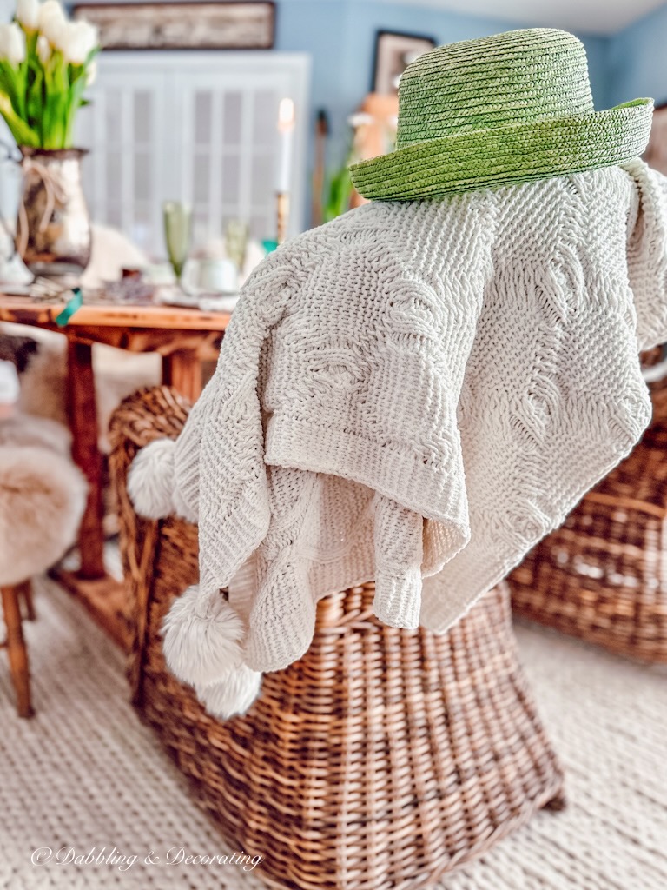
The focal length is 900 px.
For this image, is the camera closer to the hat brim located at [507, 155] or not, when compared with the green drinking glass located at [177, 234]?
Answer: Yes
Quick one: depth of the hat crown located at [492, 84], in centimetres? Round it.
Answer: 91 cm
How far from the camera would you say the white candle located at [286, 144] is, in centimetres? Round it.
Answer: 179 cm
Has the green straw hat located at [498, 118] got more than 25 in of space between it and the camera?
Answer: Yes
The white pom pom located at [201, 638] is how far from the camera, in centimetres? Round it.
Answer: 101 cm
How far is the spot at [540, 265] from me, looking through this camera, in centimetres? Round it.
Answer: 92 cm
